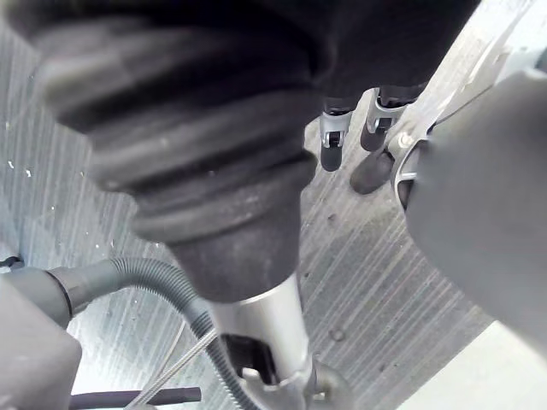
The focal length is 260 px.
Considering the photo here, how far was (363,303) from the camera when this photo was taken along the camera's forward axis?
2.000 ft

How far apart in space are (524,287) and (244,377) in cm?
9.2

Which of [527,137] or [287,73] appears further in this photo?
[527,137]

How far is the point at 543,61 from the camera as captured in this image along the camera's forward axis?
0.08 metres

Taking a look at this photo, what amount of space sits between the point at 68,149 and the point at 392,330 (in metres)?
0.97

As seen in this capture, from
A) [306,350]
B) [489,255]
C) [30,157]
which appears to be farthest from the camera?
[30,157]

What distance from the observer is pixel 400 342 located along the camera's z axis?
60.8cm

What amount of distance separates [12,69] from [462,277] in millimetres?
1108

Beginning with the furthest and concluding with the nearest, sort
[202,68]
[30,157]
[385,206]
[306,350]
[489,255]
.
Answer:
[30,157] → [385,206] → [489,255] → [306,350] → [202,68]

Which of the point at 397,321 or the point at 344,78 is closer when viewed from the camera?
the point at 344,78

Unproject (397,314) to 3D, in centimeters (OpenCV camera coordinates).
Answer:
(29.8, 22.8, 59.7)

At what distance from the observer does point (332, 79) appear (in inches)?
3.39

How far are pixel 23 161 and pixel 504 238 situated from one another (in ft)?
3.55

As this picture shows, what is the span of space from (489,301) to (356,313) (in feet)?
1.87

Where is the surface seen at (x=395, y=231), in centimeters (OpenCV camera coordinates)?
(27.7, 3.6, 56.5)

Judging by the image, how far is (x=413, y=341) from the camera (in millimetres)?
600

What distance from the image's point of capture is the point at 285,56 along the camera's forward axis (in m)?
0.05

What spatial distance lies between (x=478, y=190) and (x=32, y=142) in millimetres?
1032

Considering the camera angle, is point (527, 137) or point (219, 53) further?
point (527, 137)

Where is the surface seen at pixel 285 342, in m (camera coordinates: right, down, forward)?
(0.004, 0.030, 0.062)

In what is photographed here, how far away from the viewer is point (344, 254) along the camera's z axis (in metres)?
0.60

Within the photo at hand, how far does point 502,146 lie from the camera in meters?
0.09

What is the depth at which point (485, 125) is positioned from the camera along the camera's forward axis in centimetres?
9.3
